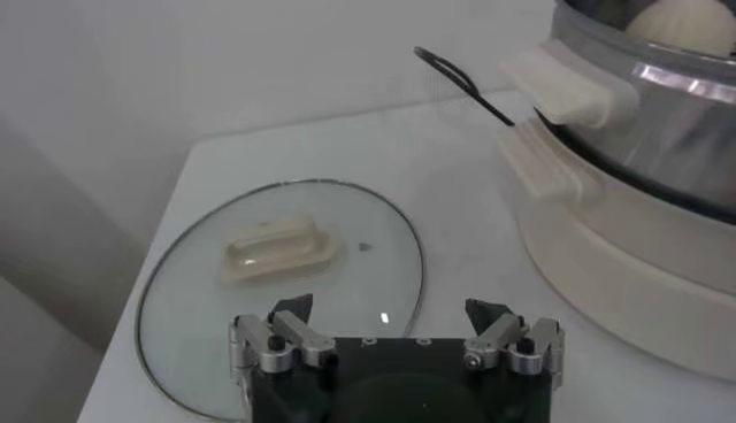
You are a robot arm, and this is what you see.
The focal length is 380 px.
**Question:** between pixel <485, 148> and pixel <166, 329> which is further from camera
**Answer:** The more distant is pixel <485, 148>.

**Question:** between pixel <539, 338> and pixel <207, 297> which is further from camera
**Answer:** The more distant is pixel <207, 297>.

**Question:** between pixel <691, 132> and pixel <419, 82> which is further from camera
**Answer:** The more distant is pixel <419, 82>.

